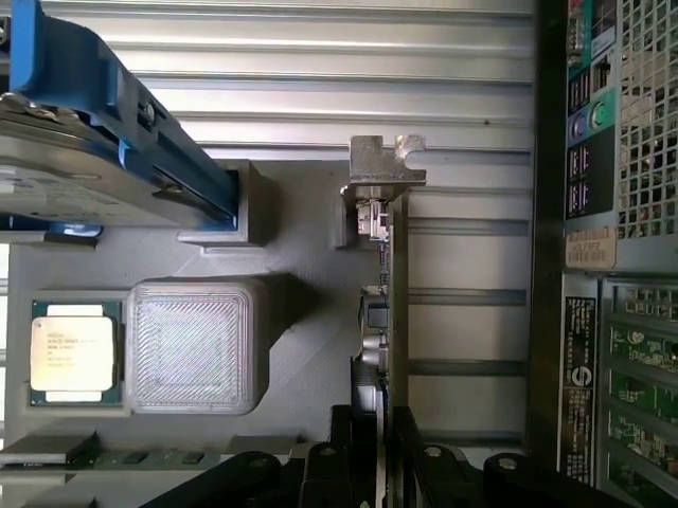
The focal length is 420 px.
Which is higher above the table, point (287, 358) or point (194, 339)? Point (194, 339) is higher.
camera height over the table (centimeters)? The camera is at 22.3 centimetres.
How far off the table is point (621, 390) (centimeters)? Its height is 3.4 centimetres.
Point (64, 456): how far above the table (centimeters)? Its height is 2.1 centimetres.
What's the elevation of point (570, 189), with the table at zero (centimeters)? It's 2.7 centimetres up.
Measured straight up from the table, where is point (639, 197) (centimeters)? It's 7.1 centimetres up.
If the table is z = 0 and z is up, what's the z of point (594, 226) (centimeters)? Its height is 4.5 centimetres.
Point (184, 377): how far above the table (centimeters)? It's 14.1 centimetres up.
